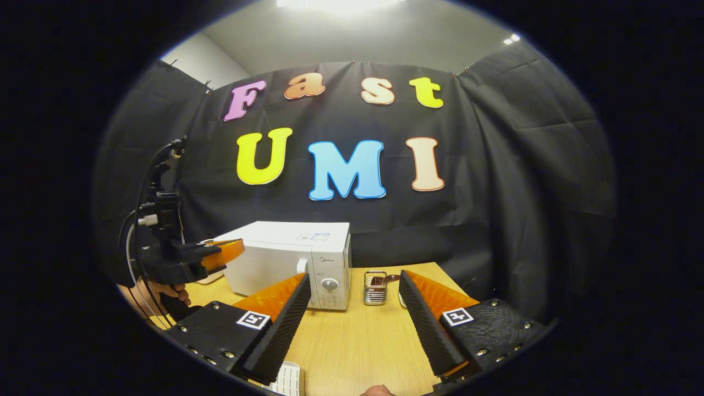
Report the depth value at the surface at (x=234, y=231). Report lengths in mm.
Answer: About 504 mm
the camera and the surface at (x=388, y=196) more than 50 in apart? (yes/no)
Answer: No
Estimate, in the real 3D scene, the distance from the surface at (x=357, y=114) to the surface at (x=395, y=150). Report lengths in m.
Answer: About 0.28 m
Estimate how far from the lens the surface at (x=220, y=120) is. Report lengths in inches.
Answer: About 29 in
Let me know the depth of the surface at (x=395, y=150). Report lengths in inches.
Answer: About 31 in
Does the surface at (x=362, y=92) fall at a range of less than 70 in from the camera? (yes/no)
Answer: Yes
